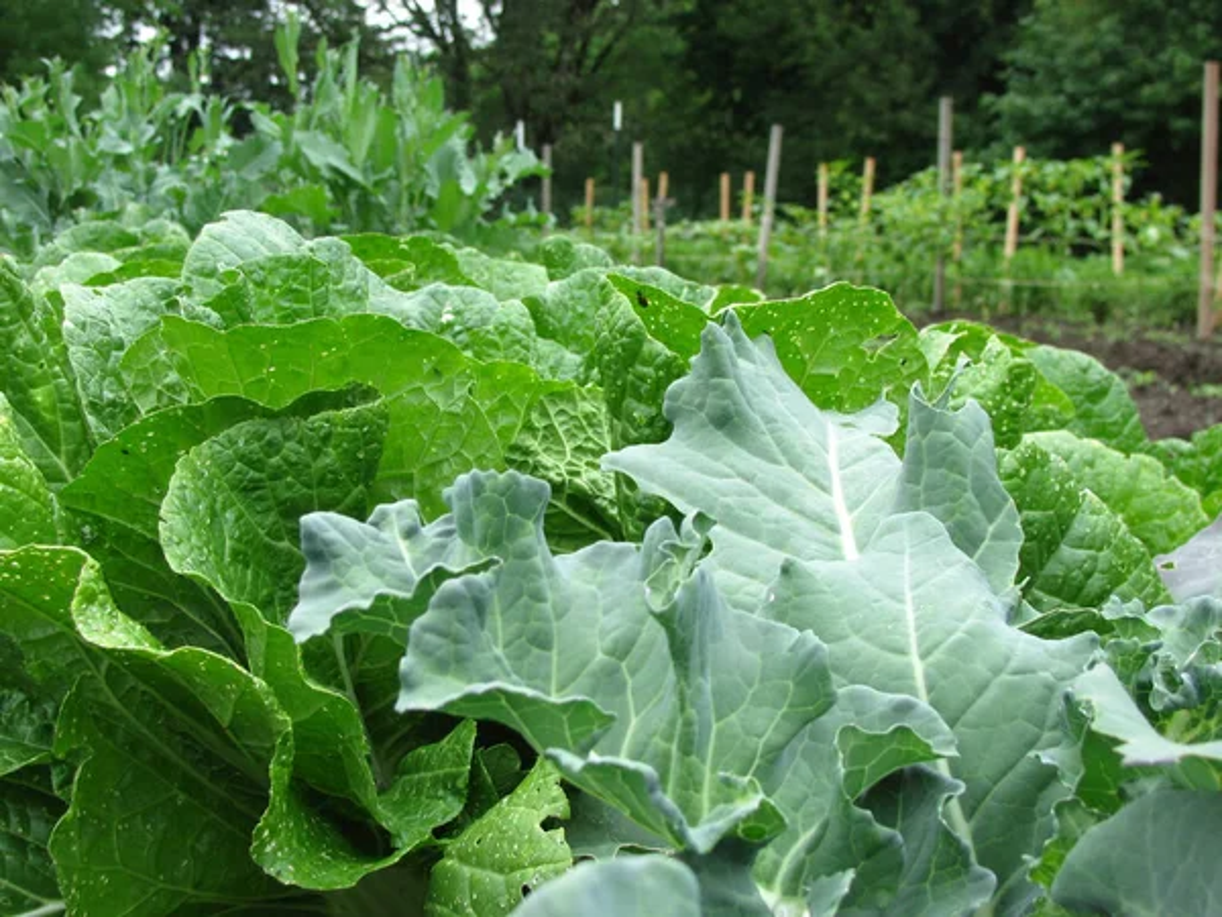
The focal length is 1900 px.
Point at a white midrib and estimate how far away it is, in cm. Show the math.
Pixel: (923, 697)
Endpoints: (905, 553), (972, 852)
Apparent size = √((972 - 905)² + (852 - 553)²) = 306 px
Real size ≈ 15.5 cm
Depth = focal length · real size / apparent size = 1900 · 15.5 / 306 = 96.2 cm
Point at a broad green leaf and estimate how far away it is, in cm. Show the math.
Pixel: (607, 661)
Endpoints: (306, 522), (774, 754)
Apparent size = √((774 - 306)² + (754 - 522)²) = 522 px
Real size ≈ 25.8 cm
Depth = focal length · real size / apparent size = 1900 · 25.8 / 522 = 93.9 cm
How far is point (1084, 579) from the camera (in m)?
1.05
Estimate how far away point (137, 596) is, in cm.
102.4
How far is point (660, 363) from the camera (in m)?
1.04
